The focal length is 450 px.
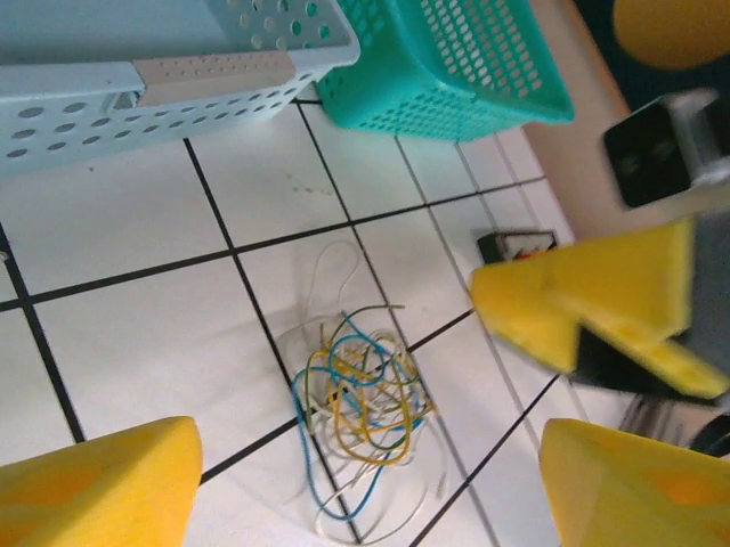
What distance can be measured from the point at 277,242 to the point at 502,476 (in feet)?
0.799

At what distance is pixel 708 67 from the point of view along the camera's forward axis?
0.530 m

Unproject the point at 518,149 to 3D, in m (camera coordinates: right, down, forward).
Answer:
(0.201, -0.163, 0.581)

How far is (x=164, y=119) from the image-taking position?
0.217 metres

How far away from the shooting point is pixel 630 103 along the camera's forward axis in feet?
1.921

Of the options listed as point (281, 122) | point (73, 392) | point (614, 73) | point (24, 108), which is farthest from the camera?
point (614, 73)

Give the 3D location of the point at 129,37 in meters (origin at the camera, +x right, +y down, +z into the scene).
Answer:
(-0.133, -0.136, 0.254)

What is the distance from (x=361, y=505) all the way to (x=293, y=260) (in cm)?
14.7

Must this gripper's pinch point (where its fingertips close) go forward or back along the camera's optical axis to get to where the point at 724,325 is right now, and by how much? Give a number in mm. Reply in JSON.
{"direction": "forward", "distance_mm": 29}

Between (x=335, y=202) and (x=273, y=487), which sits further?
(x=335, y=202)

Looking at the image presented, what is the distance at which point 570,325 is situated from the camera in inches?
7.67

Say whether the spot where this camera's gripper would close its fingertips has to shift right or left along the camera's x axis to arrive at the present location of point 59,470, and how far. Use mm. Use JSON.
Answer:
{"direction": "left", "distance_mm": 50}

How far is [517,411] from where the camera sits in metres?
0.382

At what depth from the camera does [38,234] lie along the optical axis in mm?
194

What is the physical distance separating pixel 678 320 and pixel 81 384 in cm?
21.5

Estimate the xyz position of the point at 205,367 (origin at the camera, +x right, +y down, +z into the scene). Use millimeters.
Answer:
(-78, 45, 223)

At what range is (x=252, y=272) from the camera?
259mm

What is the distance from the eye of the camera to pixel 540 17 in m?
0.629

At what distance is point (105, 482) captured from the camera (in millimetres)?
66

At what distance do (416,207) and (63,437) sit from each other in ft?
0.969

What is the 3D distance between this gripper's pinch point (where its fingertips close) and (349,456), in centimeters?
17.9

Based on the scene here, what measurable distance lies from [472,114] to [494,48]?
150mm

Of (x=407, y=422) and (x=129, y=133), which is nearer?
(x=129, y=133)

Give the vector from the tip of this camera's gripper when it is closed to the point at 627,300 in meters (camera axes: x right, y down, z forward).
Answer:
(0.074, -0.027, 0.034)

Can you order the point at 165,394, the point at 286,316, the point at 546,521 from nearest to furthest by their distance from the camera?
1. the point at 165,394
2. the point at 286,316
3. the point at 546,521

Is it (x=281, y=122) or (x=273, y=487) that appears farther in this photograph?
(x=281, y=122)

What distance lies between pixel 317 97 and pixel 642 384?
28.8 centimetres
